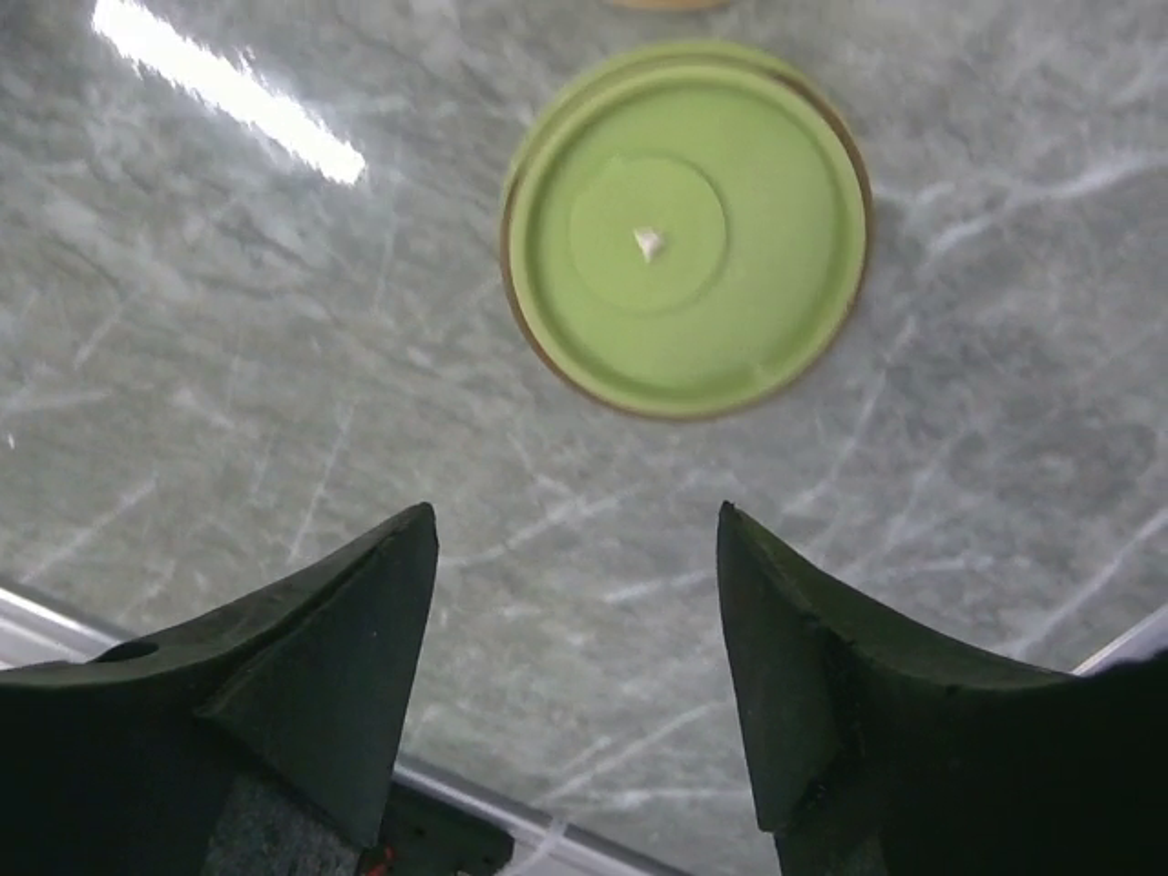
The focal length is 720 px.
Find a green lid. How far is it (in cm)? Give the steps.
Location: (687, 205)
Edge pixels: (686, 44), (686, 417)
Size in pixels = 417 − 44 = 373 px
Actual size ≈ 11.0 cm
Depth = focal length × actual size ÷ size in pixels = 720 × 11.0 ÷ 373 = 21.2 cm
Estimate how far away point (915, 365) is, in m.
0.24
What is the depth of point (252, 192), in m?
0.23
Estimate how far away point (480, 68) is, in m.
0.21
